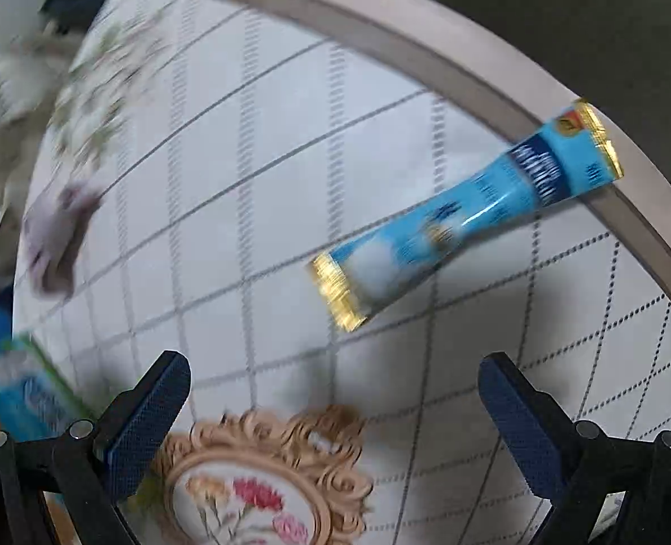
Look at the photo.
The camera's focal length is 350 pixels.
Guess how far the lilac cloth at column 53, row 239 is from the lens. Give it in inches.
Around 8.8 inches
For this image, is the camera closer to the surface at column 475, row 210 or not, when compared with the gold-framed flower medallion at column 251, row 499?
Yep
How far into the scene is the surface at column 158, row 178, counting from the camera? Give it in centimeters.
Around 22.5 centimeters
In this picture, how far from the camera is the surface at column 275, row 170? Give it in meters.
Around 0.203 meters
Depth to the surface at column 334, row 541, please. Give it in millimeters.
Around 251 millimeters
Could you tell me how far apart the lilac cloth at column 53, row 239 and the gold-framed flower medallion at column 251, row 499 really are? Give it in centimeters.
Around 28.7 centimeters
